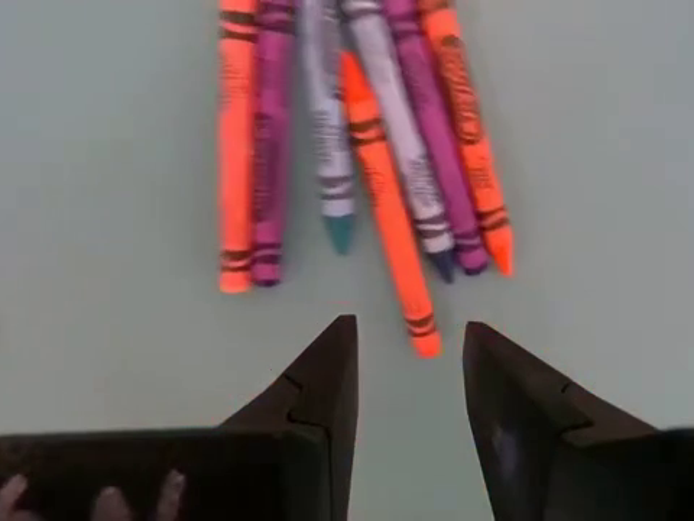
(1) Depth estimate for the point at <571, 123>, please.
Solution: around 0.13 m
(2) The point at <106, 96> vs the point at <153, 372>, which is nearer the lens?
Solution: the point at <106, 96>
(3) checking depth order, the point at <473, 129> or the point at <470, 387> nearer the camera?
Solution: the point at <470, 387>
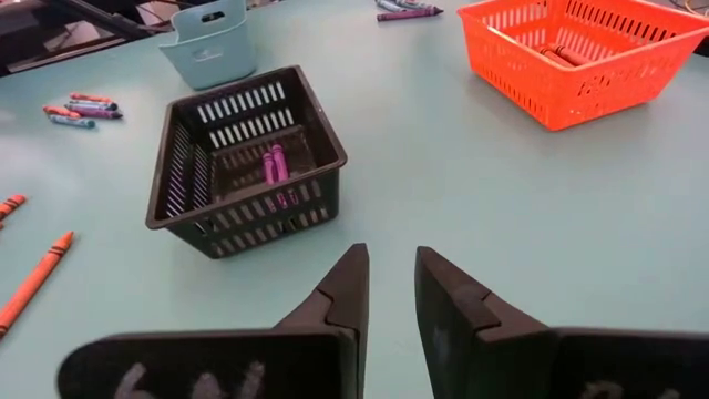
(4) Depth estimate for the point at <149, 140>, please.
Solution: around 0.37 m
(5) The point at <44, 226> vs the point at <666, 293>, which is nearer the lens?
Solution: the point at <666, 293>
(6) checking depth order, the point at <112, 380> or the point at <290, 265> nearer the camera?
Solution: the point at <112, 380>
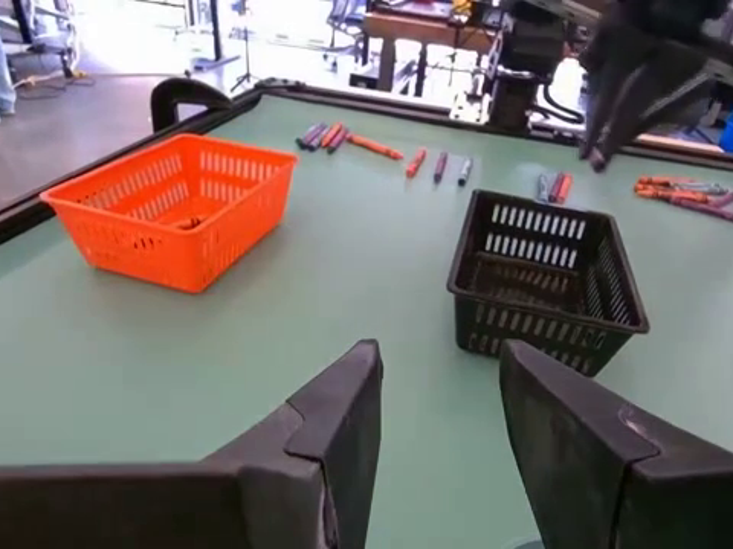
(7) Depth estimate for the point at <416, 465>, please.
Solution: around 0.27 m
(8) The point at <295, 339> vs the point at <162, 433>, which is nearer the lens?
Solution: the point at <162, 433>
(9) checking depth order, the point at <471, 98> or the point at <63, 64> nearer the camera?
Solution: the point at <471, 98>
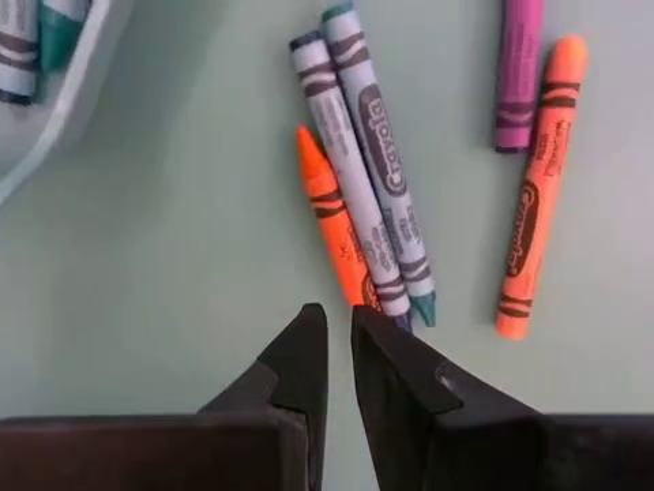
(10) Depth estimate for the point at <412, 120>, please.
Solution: around 0.13 m
